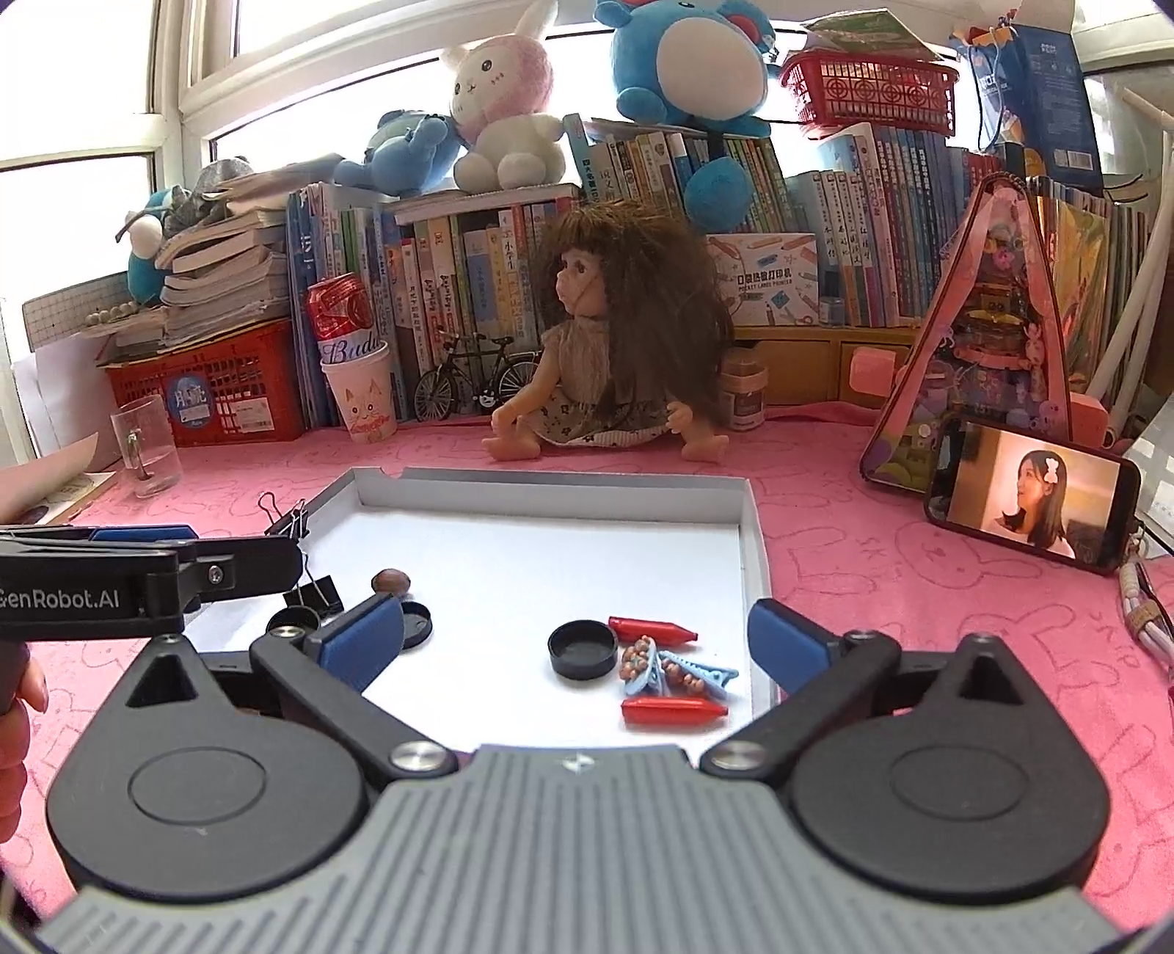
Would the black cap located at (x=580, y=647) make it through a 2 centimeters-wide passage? no
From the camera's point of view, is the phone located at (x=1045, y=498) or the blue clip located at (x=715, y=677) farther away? phone
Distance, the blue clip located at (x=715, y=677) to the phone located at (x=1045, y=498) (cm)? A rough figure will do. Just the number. 27
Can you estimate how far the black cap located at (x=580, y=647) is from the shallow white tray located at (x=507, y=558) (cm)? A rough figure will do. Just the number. 10
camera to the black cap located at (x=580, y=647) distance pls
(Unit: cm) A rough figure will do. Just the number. 26
